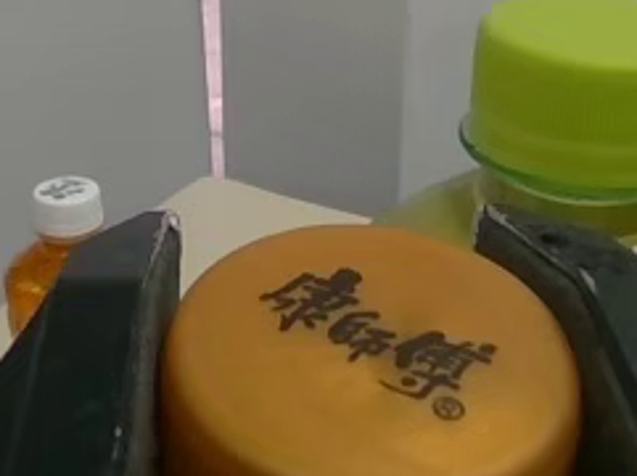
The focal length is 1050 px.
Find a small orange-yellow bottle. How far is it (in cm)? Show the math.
Location: (70, 199)
Edges: (5, 290), (88, 180)
Size in pixels = sqrt((88 - 5)^2 + (290 - 180)^2) = 138 px
True size: about 5.4 cm
Depth = focal length * true size / size in pixels = 1050 * 5.4 / 138 = 41.1 cm
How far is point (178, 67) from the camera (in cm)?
92.3
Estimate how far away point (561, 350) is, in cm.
7.4
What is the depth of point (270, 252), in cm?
8.3
